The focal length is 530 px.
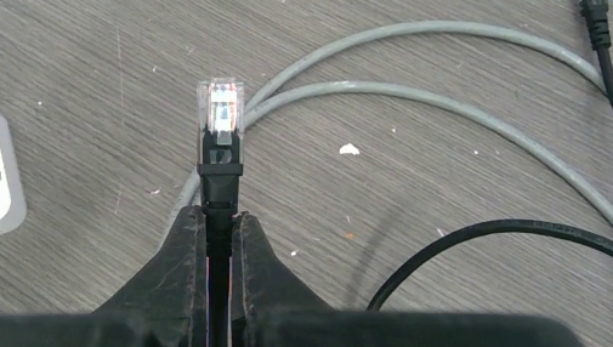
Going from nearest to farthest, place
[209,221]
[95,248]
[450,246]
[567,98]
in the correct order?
[209,221], [95,248], [450,246], [567,98]

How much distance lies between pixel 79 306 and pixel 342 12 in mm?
216

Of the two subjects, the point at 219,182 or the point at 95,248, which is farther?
the point at 95,248

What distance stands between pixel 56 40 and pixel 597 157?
30.5 cm

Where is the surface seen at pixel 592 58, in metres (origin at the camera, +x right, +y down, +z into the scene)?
(0.160, -0.065, 0.319)

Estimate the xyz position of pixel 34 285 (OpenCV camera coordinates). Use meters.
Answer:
(-0.136, 0.056, 0.246)

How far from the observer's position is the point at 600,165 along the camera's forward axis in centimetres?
30.1

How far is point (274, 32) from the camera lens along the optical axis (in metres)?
0.30

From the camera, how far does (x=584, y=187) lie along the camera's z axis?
293 millimetres

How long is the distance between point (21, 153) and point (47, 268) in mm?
64

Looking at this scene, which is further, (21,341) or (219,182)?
(219,182)

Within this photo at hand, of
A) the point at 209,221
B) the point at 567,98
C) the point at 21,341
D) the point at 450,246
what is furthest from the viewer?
the point at 567,98

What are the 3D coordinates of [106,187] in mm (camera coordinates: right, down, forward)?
(-105, 7, 264)

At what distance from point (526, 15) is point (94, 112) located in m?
0.25

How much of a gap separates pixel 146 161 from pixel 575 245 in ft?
0.74

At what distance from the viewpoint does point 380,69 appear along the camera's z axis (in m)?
0.30

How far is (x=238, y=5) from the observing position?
30.2 centimetres

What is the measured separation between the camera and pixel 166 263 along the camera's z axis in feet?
0.33

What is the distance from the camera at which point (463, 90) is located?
0.30m

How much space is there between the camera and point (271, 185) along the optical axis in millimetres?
276

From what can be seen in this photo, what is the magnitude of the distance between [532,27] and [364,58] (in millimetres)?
101

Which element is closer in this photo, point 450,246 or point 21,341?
point 21,341

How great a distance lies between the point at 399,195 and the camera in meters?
0.28
